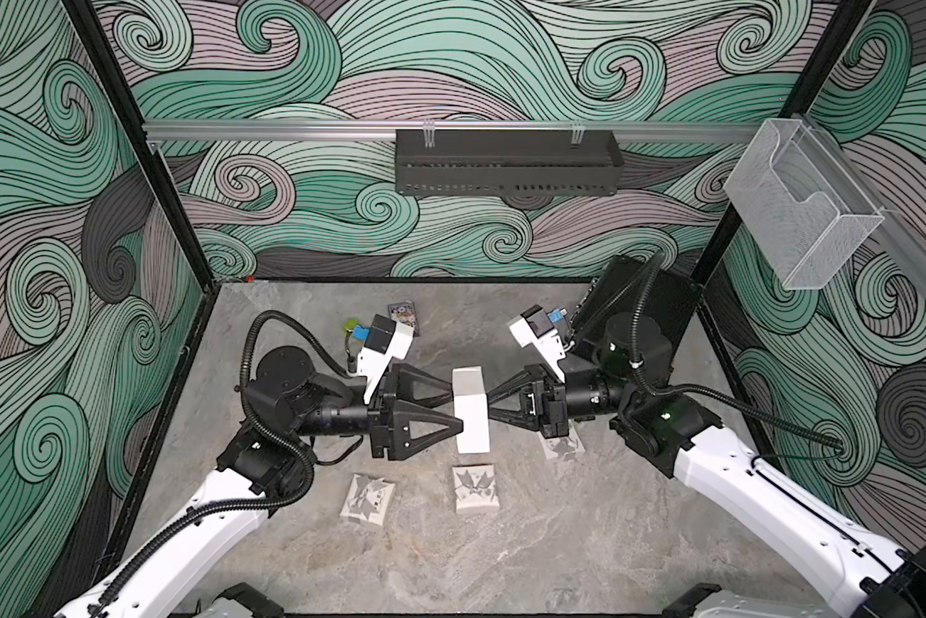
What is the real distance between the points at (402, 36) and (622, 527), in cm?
90.4
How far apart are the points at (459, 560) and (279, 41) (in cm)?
90.9
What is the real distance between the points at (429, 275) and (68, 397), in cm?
76.9
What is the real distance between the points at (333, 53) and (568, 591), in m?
0.960
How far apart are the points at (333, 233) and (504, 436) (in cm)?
59.9
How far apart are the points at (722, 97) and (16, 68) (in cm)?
112.7
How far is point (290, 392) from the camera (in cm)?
51.0
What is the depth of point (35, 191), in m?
0.740
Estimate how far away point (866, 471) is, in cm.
80.9
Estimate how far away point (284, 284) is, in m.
1.234
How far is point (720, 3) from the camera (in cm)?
83.2
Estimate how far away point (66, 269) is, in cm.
80.4
